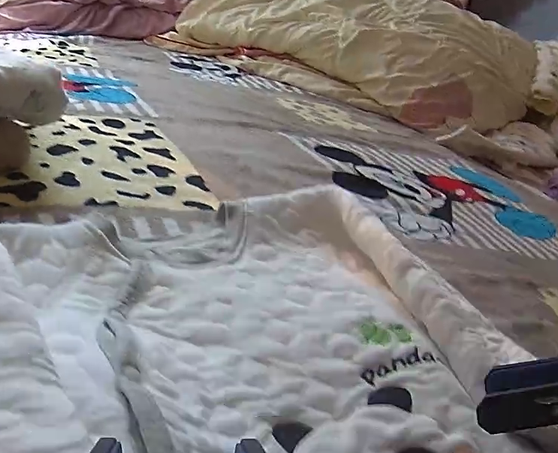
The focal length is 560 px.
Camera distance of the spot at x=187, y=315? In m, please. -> 0.298
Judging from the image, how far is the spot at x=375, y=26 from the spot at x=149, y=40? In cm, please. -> 52.7
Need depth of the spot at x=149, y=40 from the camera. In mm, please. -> 1268
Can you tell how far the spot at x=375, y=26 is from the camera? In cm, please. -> 110.2
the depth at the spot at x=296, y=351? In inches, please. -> 11.7
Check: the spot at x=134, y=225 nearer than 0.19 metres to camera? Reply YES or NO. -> NO.
